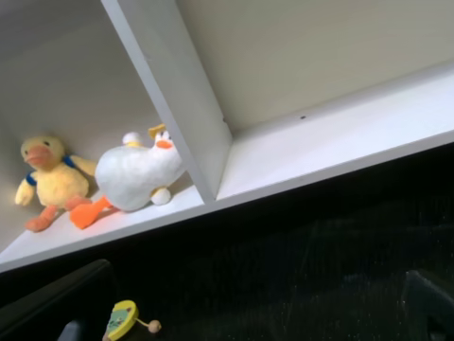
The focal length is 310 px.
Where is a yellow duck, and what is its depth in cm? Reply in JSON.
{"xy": [60, 183], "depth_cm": 42.5}
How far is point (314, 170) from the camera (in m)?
0.302
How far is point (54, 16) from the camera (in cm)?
38.1
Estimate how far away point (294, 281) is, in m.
0.310
